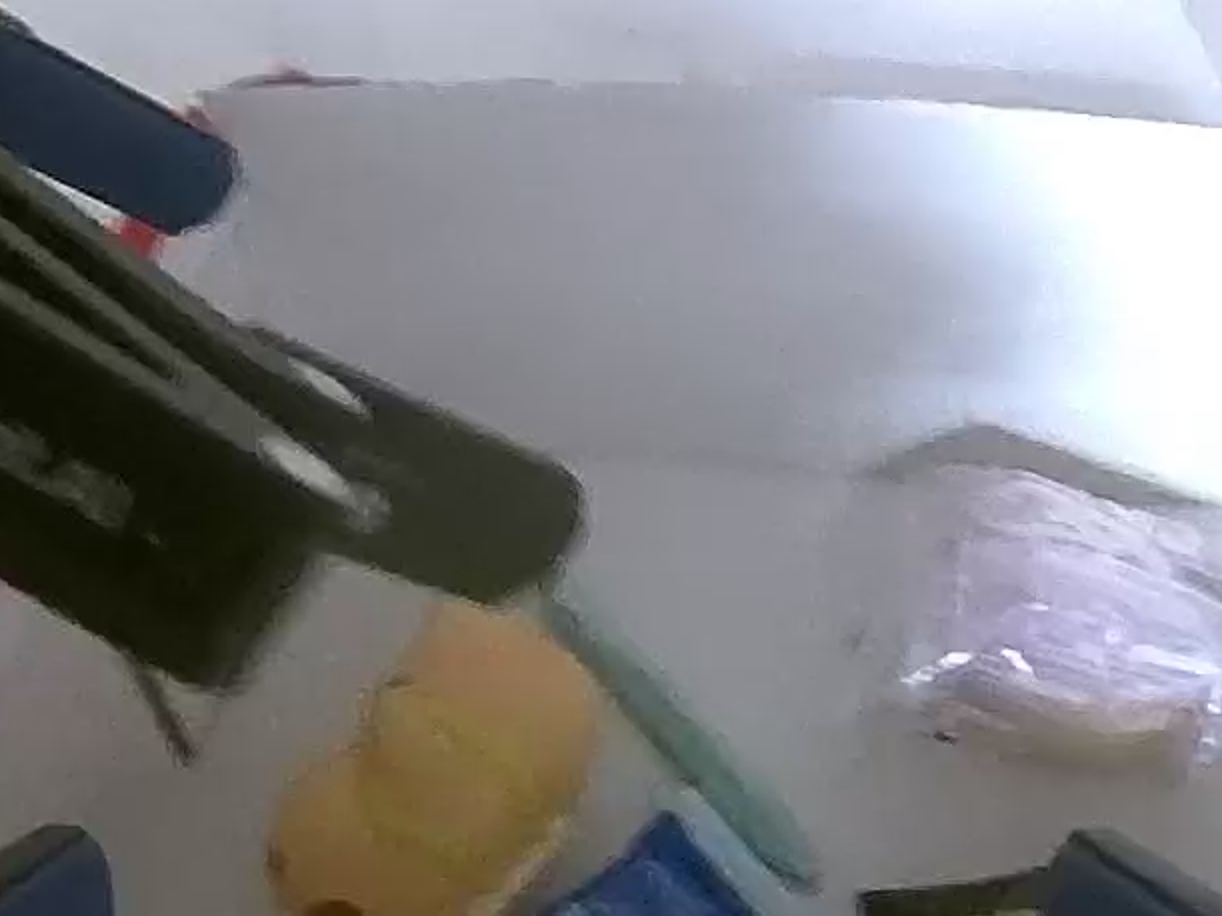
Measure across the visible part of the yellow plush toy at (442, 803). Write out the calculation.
True size ≈ 4.2 cm
Endpoints: (357, 734), (531, 875)
Size in the image = √((531 - 357)² + (875 - 734)²) = 224 px
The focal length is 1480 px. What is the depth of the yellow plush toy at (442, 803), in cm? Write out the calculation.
Depth = focal length · true size / size in the image = 1480 · 4.2 / 224 = 27.8 cm
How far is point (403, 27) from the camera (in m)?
0.521
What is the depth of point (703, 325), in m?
0.333
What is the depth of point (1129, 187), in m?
0.283
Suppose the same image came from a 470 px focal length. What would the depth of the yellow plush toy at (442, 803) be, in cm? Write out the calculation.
Depth = focal length · true size / size in the image = 470 · 4.2 / 224 = 8.8 cm
